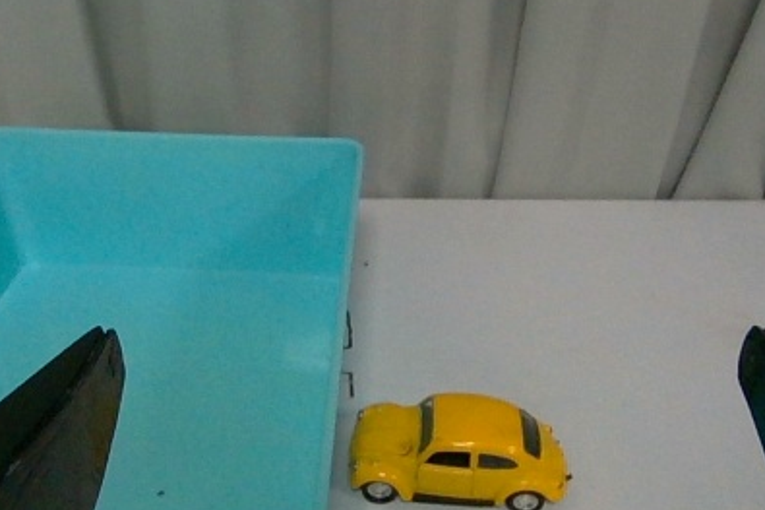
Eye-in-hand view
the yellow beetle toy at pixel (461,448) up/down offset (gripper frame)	down 0.22 m
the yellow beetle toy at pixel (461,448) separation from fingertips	0.28 m
